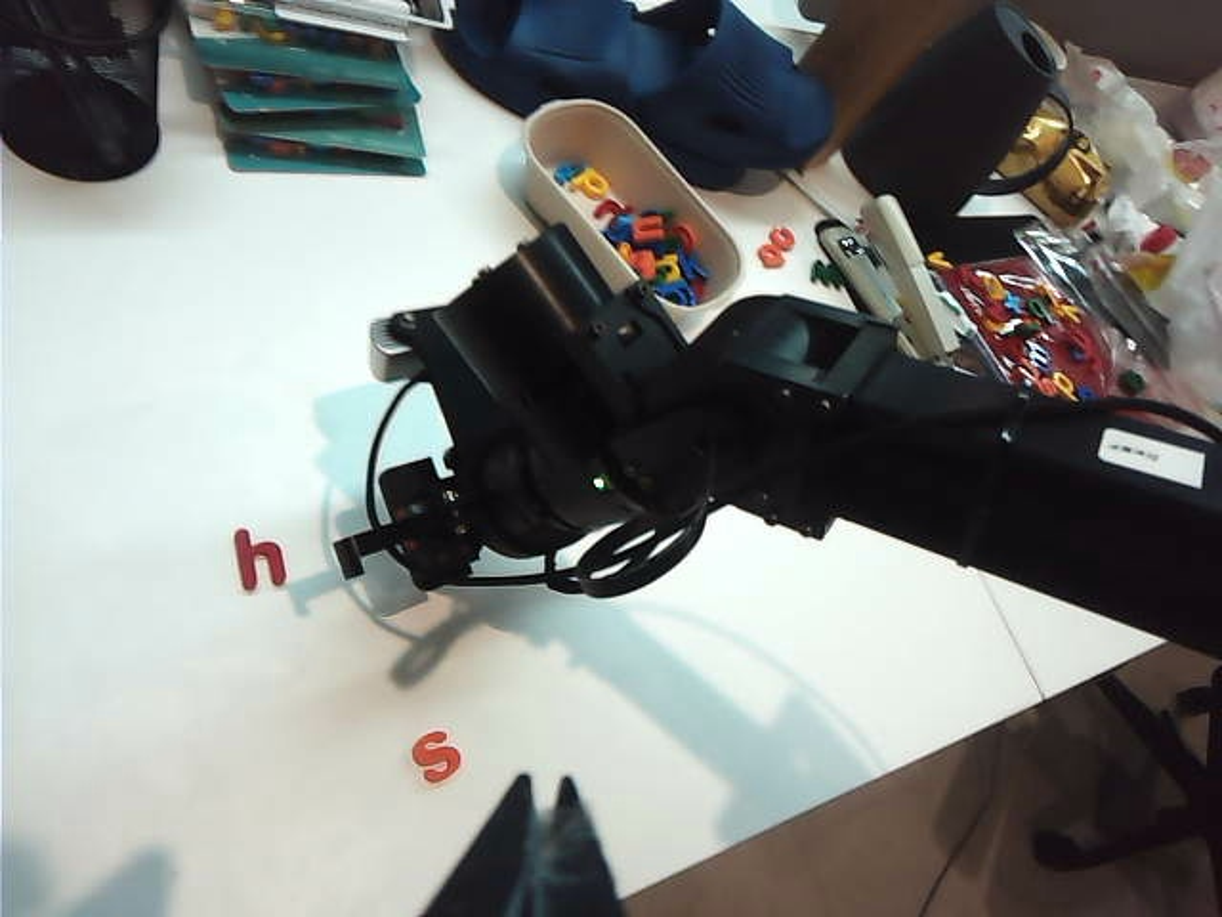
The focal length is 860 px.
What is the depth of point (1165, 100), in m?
1.258
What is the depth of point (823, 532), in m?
0.272
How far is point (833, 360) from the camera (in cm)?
28.4
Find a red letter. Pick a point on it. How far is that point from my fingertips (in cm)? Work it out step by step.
Where the fingertips would meet: at (542, 808), depth ~ 9.5 cm
Red letter: at (440, 759), depth ~ 43.7 cm
Forward = object depth - fingertip depth = 43.7 - 9.5 = 34.2 cm
Right of the fingertips ~ -8.5 cm
Down from the fingertips ~ 11.2 cm
Distance = sqrt(forward**2 + right**2 + down**2) = sqrt(34.2**2 + (-8.5)**2 + 11.2**2) = 37.0 cm
